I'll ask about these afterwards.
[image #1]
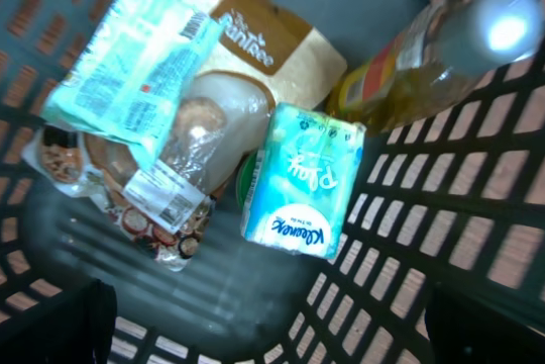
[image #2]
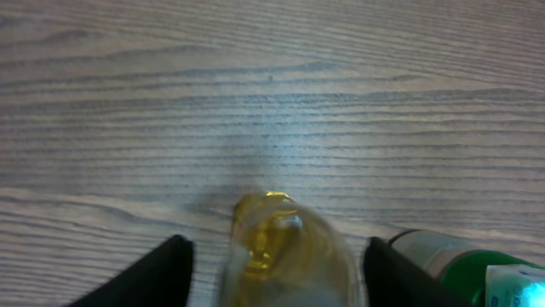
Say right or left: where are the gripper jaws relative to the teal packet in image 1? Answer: right
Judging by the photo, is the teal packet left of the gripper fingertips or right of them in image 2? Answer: right
